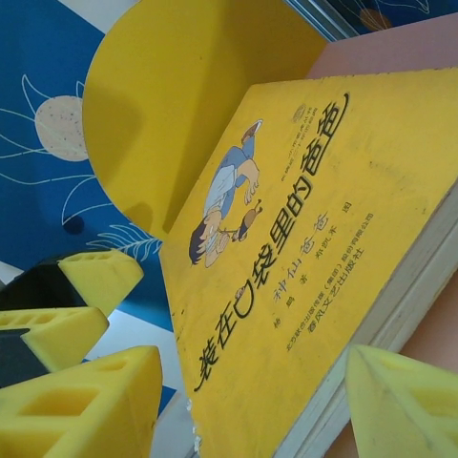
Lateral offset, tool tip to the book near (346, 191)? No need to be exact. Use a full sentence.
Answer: Taken left-right from the claw, the book near (346, 191) is located 3 centimetres to the right.
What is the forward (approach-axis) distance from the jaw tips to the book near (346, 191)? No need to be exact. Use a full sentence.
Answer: The remaining forward travel before the fingers are even with the book near (346, 191) is 4 centimetres.
